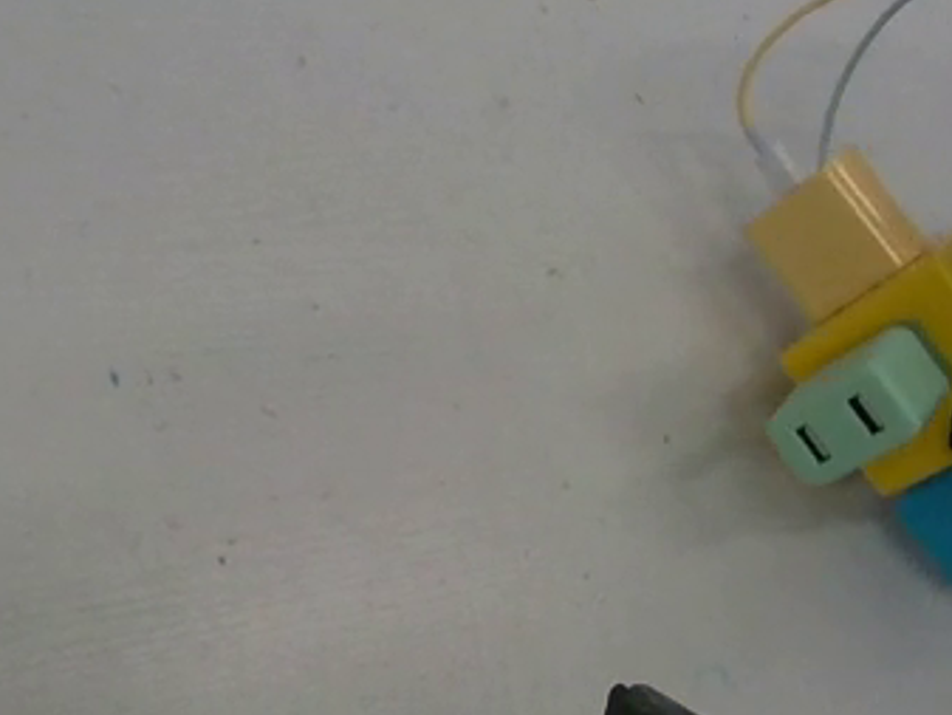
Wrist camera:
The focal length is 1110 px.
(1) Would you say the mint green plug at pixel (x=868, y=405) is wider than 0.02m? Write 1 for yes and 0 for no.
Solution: 1
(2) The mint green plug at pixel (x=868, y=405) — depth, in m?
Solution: 0.325m
